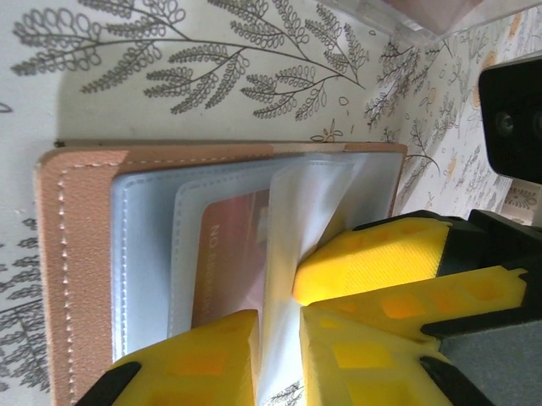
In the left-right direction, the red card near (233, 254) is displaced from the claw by 14mm to the left.
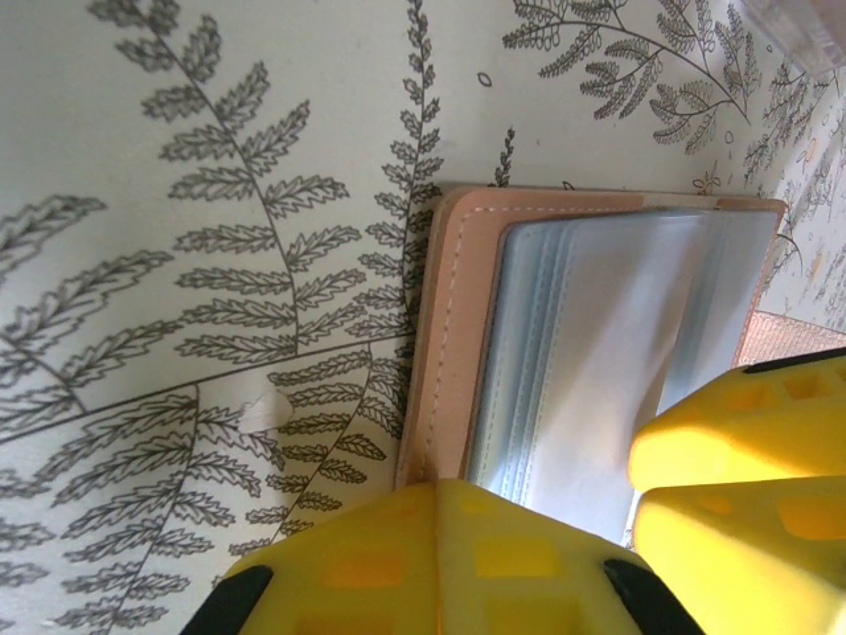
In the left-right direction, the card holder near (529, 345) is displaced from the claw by 16mm to the right.
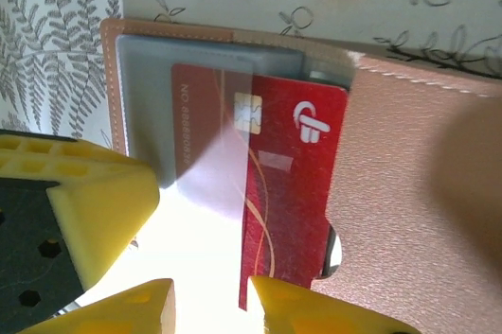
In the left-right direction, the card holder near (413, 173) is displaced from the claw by 49mm to the right.
